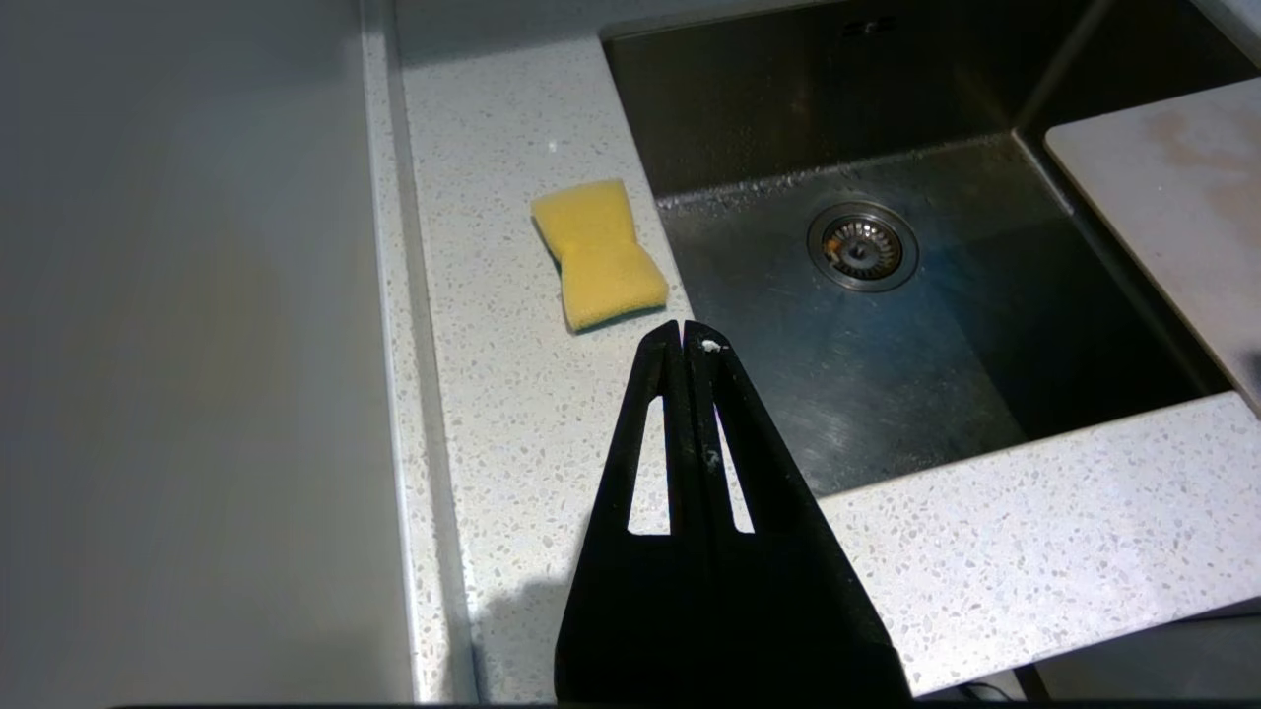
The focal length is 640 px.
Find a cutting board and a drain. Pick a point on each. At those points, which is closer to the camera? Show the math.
Cutting board: at (1158, 159), depth ≈ 44.1 cm
Drain: at (864, 249), depth ≈ 68.6 cm
Depths: 44.1 < 68.6
Closer to the camera: cutting board
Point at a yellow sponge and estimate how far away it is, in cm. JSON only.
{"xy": [611, 277], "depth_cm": 40.1}
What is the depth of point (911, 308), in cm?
65.3
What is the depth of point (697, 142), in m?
0.67
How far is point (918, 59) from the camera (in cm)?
64.6
